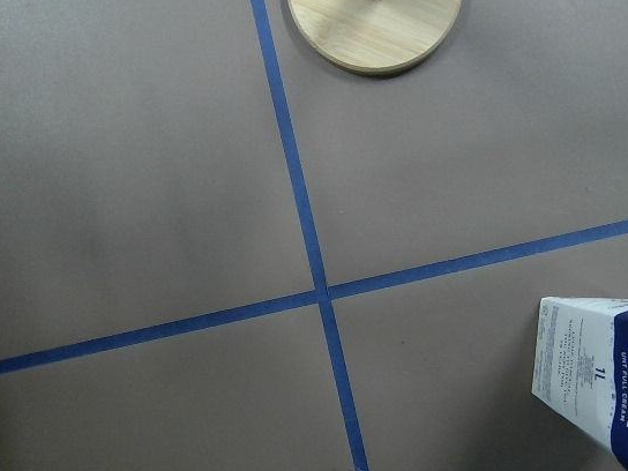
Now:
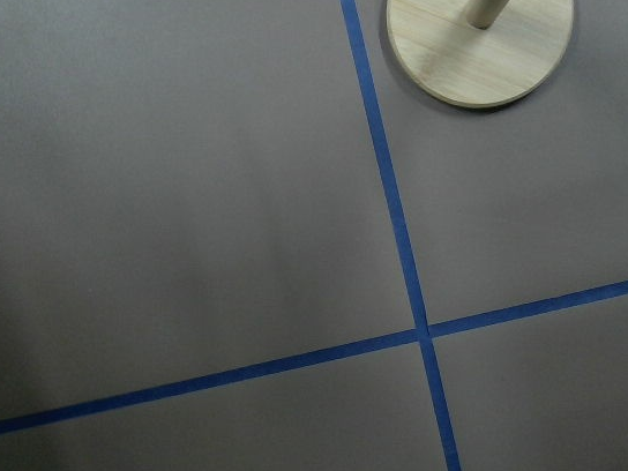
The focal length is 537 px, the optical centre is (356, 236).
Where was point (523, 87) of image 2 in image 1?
[415, 52]
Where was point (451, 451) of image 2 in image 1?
[351, 418]
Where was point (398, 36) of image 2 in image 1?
[296, 3]
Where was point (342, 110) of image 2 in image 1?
[243, 74]
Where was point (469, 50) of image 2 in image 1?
[363, 17]
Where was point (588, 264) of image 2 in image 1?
[484, 227]
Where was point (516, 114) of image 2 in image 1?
[412, 81]
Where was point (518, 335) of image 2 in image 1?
[417, 297]
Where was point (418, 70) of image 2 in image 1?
[315, 35]
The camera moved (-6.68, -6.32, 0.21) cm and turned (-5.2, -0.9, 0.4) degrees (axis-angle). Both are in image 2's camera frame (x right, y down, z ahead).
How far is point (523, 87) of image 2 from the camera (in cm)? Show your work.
Match in image 1: (415, 52)
Lens distortion: small
Corrected for the turn = (415, 52) rotated by (5.2, 0.9, -0.4) degrees = (424, -5)
Disparity in x = 424 - 523 = -99 px
Pixels from centre = 424 - 356 = 68 px
Depth = (focal length * move right - pixels from centre * move ahead) / disparity = (537 * (-6.68) - 68 * 0.21) / (-99) = (-3587.16 - 14.28) / (-99) = -3601.44 / (-99) = 36.4 cm
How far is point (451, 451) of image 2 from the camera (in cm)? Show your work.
Match in image 1: (351, 418)
Lens distortion: small
Corrected for the turn = (351, 418) rotated by (5.2, 0.9, -0.4) degrees = (361, 365)
Disparity in x = 361 - 451 = -90 px
Pixels from centre = 361 - 356 = 5 px
Depth = (focal length * move right - pixels from centre * move ahead) / disparity = (537 * (-6.68) - 5 * 0.21) / (-90) = (-3587.16 - 1.05) / (-90) = -3588.21 / (-90) = 39.9 cm
